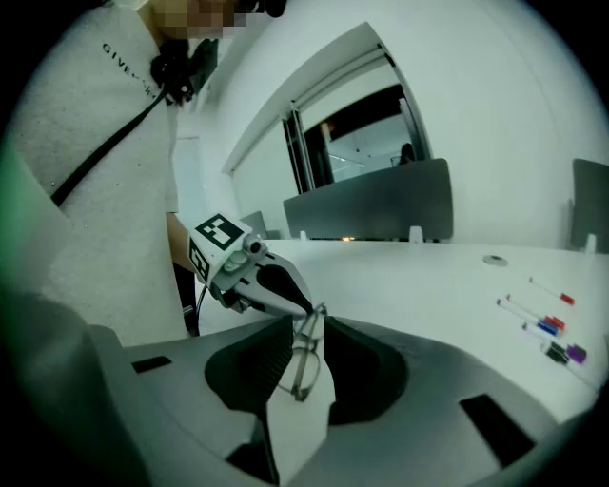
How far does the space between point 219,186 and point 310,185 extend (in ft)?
5.09

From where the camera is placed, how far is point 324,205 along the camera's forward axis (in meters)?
0.65

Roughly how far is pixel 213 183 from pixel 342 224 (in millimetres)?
2023

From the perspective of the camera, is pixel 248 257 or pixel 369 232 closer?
pixel 248 257

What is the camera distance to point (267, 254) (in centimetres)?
23.3

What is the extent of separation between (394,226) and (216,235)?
20.36 inches

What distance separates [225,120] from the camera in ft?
4.43

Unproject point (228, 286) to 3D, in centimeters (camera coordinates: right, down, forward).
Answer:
(-9.9, 5.4, 16.7)

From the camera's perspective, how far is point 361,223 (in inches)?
21.69

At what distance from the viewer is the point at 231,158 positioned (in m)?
1.53

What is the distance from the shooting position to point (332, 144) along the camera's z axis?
110.8cm

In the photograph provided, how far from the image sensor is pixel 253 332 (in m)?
0.08

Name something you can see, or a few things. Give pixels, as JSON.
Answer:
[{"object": "glasses", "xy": [303, 366]}]

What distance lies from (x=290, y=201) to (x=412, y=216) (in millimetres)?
622

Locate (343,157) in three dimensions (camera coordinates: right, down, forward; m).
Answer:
(0.307, -0.737, 1.095)

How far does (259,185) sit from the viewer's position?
1.44 meters

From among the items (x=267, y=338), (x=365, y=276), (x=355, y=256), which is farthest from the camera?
(x=355, y=256)

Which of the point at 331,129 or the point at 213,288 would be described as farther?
the point at 331,129
